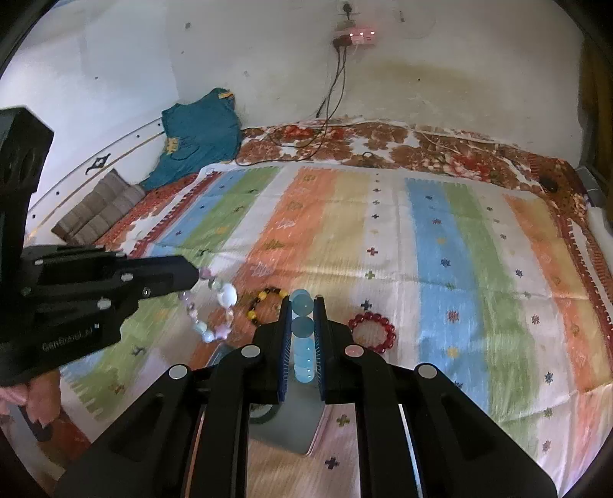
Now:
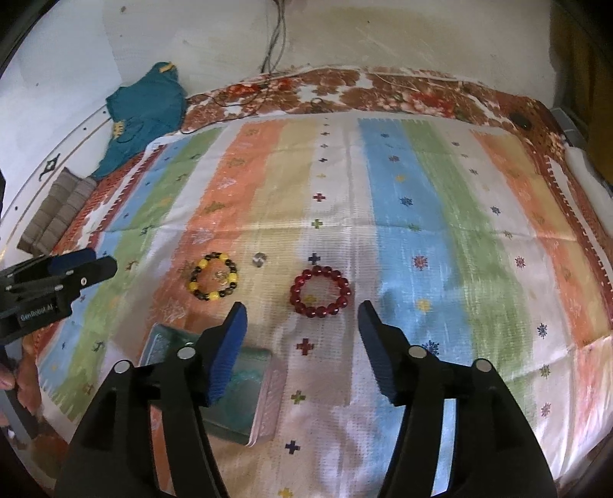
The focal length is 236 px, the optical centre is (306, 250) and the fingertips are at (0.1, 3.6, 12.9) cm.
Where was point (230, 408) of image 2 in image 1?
[283, 426]
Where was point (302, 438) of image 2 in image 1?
[342, 456]
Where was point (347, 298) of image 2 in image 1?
[393, 341]
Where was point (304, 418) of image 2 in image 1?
[346, 438]
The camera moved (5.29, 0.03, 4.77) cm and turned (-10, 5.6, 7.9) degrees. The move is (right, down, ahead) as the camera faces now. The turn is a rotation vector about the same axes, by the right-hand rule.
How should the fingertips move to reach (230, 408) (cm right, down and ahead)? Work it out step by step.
Same point in image 1: (283, 426)
Lens distortion: too large to triangulate
Estimated depth ~ 15.7 cm
Right of the camera ~ -6.4 cm
Down from the camera ~ 13.1 cm
From the fingertips = (right, down, depth) - fingertips = (-6.4, 13.1, 15.7) - (0.1, 3.6, 12.9) = (-6.5, 9.5, 2.8) cm
Is that point where the fingertips would close? no
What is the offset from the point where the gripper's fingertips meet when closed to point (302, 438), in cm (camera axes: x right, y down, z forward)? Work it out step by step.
Same point in image 1: (342, 456)
Lens distortion: too large to triangulate
Estimated depth ~ 17.9 cm
Right of the camera ~ -0.3 cm
Down from the camera ~ 18.7 cm
From the fingertips = (right, down, depth) - fingertips = (-0.3, 18.7, 17.9) - (0.1, 3.6, 12.9) = (-0.4, 15.1, 5.0) cm
Is that point where the fingertips would close? no
